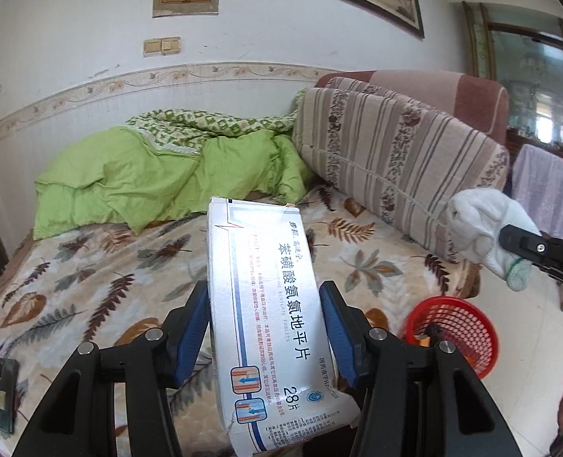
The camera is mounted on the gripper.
> What's the camera depth reading for point [360, 293], in m? Tell me briefly.
About 0.456 m.
> Judge whether point [116, 262] lies more than 0.2 m away from the camera. Answer yes or no.
Yes
> depth of point [268, 228]
(in m) Tell me briefly.
It's about 0.121 m away.
> Say whether point [163, 124] is located less than 0.48 m from the camera that shot this. Answer yes or no.
No
